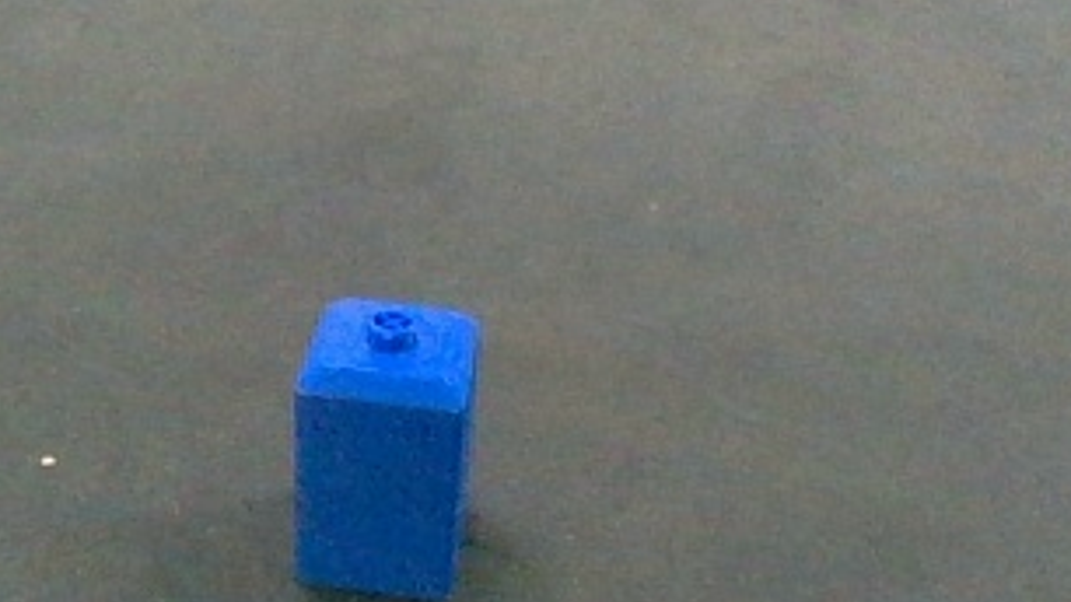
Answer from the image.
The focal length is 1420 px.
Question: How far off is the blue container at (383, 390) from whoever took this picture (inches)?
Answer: The camera is 14.6 inches from the blue container at (383, 390).

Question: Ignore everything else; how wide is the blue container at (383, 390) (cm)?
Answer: 4.7 centimetres wide.

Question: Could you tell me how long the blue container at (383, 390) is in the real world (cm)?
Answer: Roughly 8.3 centimetres.

